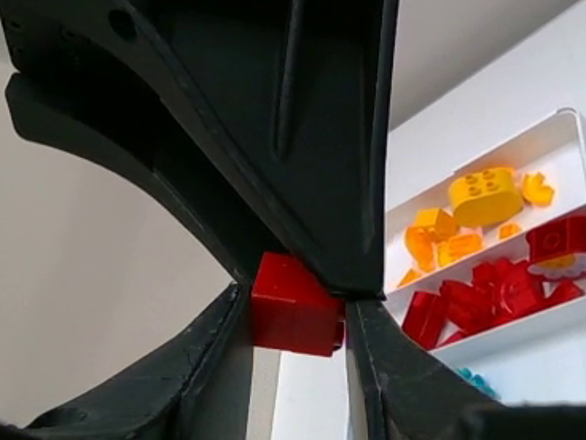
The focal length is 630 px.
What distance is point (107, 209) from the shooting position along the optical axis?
2.317 feet

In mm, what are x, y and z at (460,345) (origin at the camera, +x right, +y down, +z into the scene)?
(142, 105, 517)

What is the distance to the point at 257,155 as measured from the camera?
140 mm

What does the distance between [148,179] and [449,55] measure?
26.41 inches

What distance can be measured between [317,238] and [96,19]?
0.242 feet

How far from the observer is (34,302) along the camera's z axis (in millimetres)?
606

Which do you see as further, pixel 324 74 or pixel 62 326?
pixel 62 326

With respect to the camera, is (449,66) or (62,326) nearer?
(62,326)

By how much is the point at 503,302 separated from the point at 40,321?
427 millimetres

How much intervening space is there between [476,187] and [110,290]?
389mm

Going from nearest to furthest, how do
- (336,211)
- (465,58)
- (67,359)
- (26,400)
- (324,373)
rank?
(336,211) < (26,400) < (67,359) < (324,373) < (465,58)

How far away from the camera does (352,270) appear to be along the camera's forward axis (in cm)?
13.2

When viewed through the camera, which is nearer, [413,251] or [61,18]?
[61,18]

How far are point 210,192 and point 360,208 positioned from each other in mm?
51

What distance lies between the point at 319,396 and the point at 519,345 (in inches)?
10.16

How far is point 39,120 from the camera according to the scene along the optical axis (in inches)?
7.43

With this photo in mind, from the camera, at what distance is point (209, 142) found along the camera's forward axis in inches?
5.62

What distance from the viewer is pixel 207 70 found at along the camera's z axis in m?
0.149

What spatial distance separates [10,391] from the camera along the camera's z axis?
556 millimetres

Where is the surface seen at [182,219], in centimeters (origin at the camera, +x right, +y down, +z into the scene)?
(-3.1, 0.0, 17.8)

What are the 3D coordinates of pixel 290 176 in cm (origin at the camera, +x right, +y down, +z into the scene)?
(0.0, -1.0, 14.0)

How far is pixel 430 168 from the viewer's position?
28.39 inches

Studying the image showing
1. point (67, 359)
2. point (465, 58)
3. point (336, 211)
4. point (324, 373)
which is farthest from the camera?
point (465, 58)
